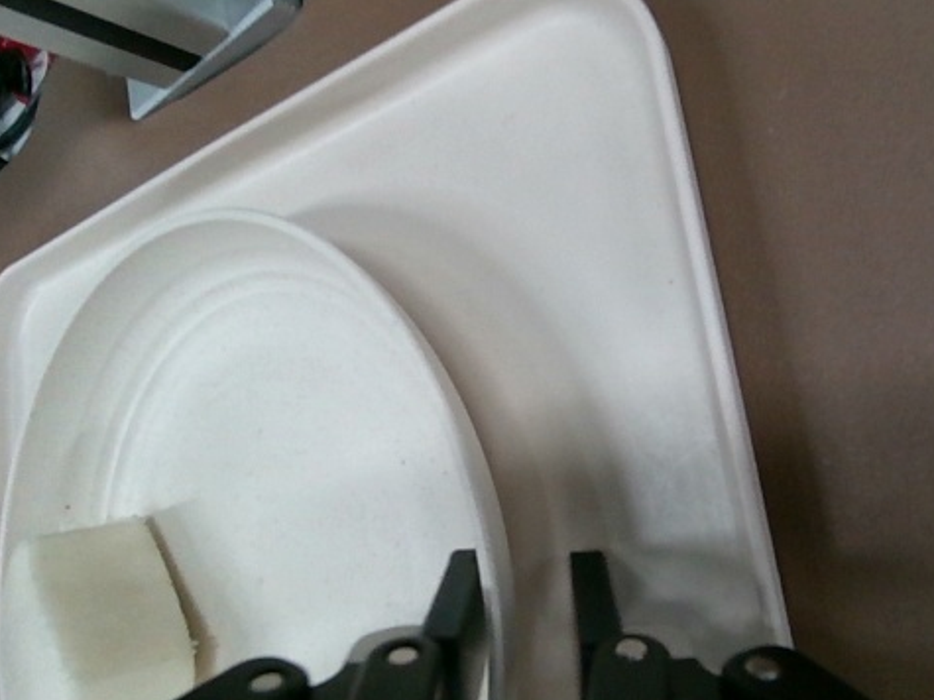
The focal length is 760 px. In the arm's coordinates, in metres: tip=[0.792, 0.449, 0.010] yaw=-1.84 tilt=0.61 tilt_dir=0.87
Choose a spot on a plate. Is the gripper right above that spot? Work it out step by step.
Plate: at (282, 411)
Going straight down, the gripper lands at: (533, 592)
Offset right in the picture ≈ -0.088 m
Offset up in the picture ≈ 0.040 m
Picture right, in the arm's axes = (cos(yaw), sin(yaw)) = (cos(-1.84), sin(-1.84)) = (-0.266, -0.964)
Picture up, in the arm's axes = (-sin(yaw), cos(yaw)) = (0.964, -0.266)
Move = offset right × picture right + offset up × picture up = -0.088 × (-0.266, -0.964) + 0.040 × (0.964, -0.266) = (0.062, 0.074) m
Target = tip + move = (0.792, 0.449) + (0.062, 0.074) = (0.854, 0.523) m
Length of the move = √(0.062² + 0.074²) = 0.097 m
Lined up (within 0.02 m)? 0.097 ≥ 0.02, so no
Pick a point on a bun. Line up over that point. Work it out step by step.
Bun: at (97, 616)
Going straight down, the gripper lands at: (533, 592)
Offset right in the picture ≈ -0.132 m
Offset up in the picture ≈ -0.016 m
Picture right, in the arm's axes = (cos(yaw), sin(yaw)) = (cos(-1.84), sin(-1.84)) = (-0.266, -0.964)
Picture up, in the arm's axes = (-sin(yaw), cos(yaw)) = (0.964, -0.266)
Move = offset right × picture right + offset up × picture up = -0.132 × (-0.266, -0.964) + (-0.016) × (0.964, -0.266) = (0.020, 0.132) m
Target = tip + move = (0.792, 0.449) + (0.020, 0.132) = (0.812, 0.581) m
Length of the move = √(0.020² + 0.132²) = 0.134 m
Lined up to begin with (within 0.02 m)? 0.134 ≥ 0.02, so no
